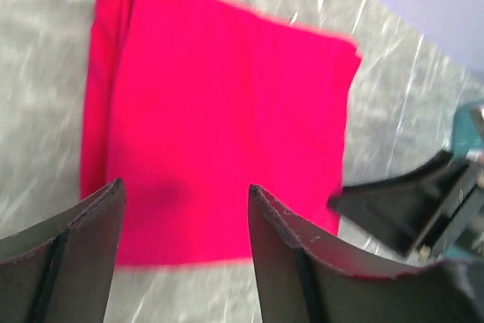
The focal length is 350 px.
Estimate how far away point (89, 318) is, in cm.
10.5
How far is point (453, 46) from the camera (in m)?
0.539
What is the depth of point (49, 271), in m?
0.077
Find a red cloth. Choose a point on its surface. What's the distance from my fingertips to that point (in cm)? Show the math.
Where the fingertips would meet: pixel (185, 190), depth ≈ 14.9 cm
Red cloth: pixel (215, 98), depth ≈ 27.3 cm
Ahead = object depth - fingertip depth = 27.3 - 14.9 = 12.4 cm
Right of the fingertips ≈ 1.8 cm
Down from the fingertips ≈ -5.7 cm
Total distance = sqrt(ahead^2 + right^2 + down^2) = sqrt(12.4^2 + 1.8^2 + (-5.7)^2) = 13.8 cm
